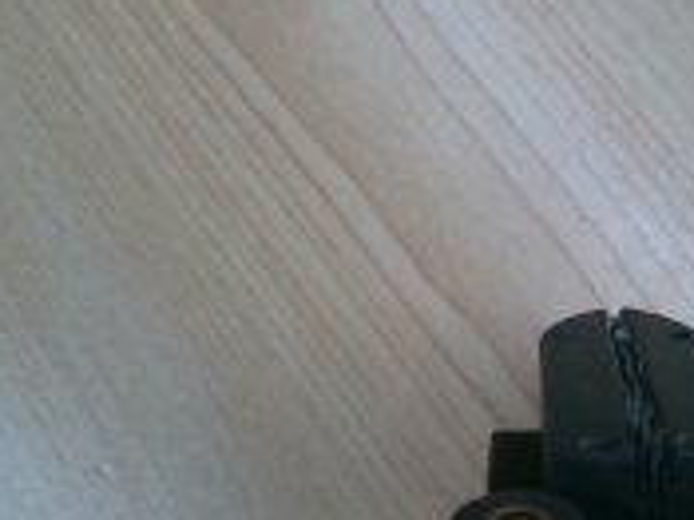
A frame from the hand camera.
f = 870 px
1. What's the z-distance of the surface at 196,466 from the camera?
(A) 5 inches
(B) 3 inches
(C) 9 inches
A
2. What distance separates the surface at 660,9 from the surface at 529,331?
(A) 1 inch
(B) 2 inches
B
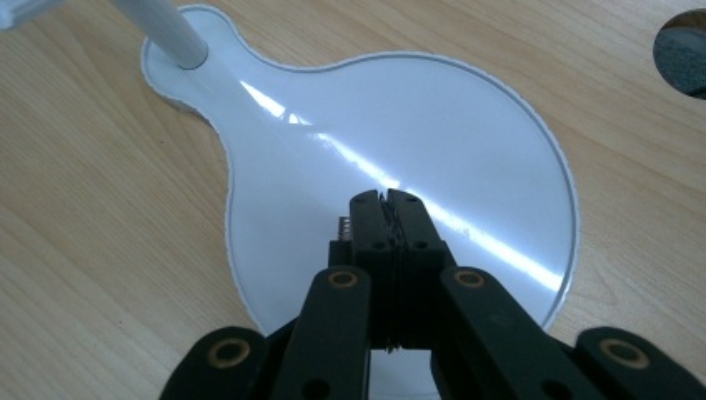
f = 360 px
3. What's the z-distance of the surface at 162,107 from the camera?
(A) 4 inches
(B) 5 inches
(C) 8 inches
C
4. What distance separates the surface at 322,247 from the pole @ 162,29?
(A) 2 inches
(B) 3 inches
(C) 5 inches
C
